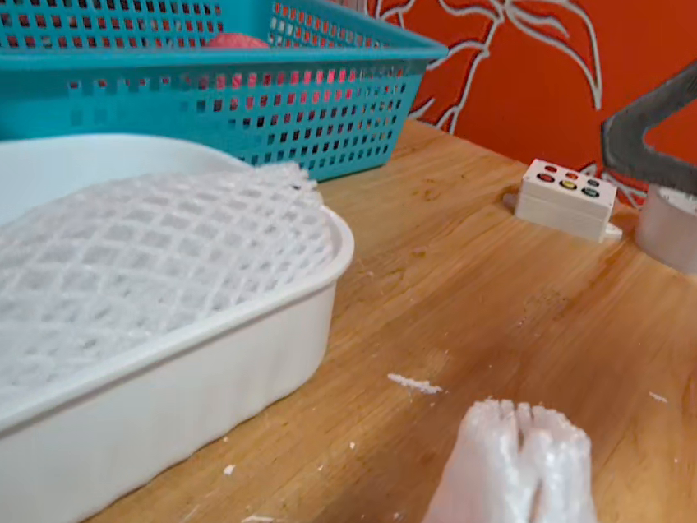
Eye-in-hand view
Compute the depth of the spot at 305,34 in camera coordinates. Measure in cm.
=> Roughly 60.9 cm
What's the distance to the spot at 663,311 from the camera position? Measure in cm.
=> Roughly 35.7 cm
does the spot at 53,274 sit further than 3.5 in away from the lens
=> Yes
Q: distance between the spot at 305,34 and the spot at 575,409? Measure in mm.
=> Roughly 467 mm
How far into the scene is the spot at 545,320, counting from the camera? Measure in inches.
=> Roughly 13.4 in
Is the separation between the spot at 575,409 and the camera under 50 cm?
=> Yes
